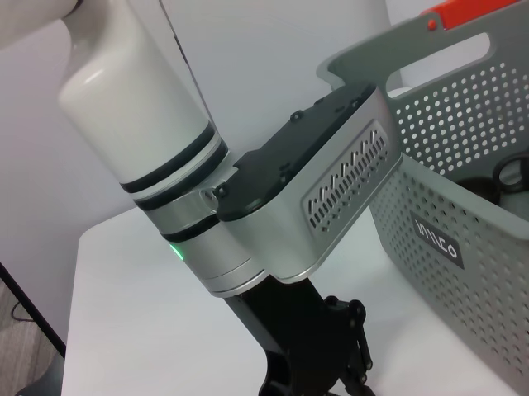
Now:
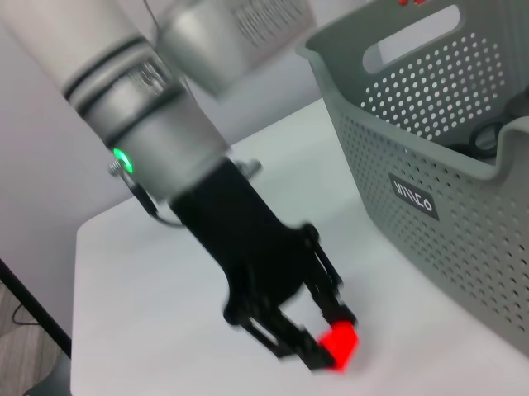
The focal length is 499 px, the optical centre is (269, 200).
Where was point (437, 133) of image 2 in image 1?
[459, 164]
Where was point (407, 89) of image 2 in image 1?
[430, 117]
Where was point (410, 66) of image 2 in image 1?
[435, 93]
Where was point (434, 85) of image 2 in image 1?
[459, 114]
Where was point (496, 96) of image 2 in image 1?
[522, 128]
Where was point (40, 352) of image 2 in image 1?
[37, 350]
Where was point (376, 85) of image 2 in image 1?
[398, 111]
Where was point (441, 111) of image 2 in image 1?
[465, 142]
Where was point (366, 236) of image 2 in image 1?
[379, 269]
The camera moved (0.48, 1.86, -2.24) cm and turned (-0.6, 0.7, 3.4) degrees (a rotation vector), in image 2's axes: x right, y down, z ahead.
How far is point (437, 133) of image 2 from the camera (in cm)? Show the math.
Same point in image 1: (459, 164)
Lens distortion: small
With the camera's turn undone = (459, 164) rotated by (0.6, -0.7, -3.4) degrees = (450, 148)
Shift in y = 148 - 133 = 15 px
Pixels from centre = 148 - 200 = -52 px
Depth = (focal length × move down - pixels from centre × move ahead) / shift = (499 × 1.86 - (-52) × (-2.24)) / 15 = (928.14 - 116.48) / 15 = 811.66 / 15 = 54.1 cm
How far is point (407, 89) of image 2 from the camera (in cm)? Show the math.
Same point in image 1: (430, 117)
Lens distortion: small
With the camera's turn undone = (430, 117) rotated by (0.6, -0.7, -3.4) degrees = (418, 103)
Shift in y = 103 - 89 = 14 px
Pixels from centre = 103 - 200 = -97 px
Depth = (focal length × move down - pixels from centre × move ahead) / shift = (499 × 1.86 - (-97) × (-2.24)) / 14 = (928.14 - 217.28) / 14 = 710.86 / 14 = 50.8 cm
